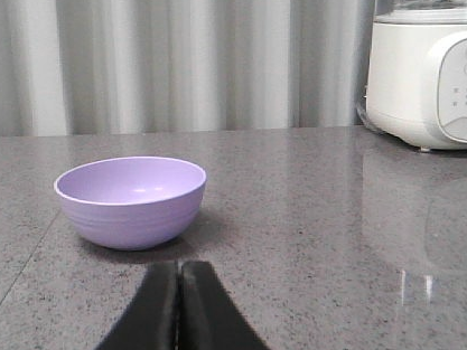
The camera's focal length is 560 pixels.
Euclidean distance to the glossy lavender-purple plastic bowl from fingertips: 30.8cm
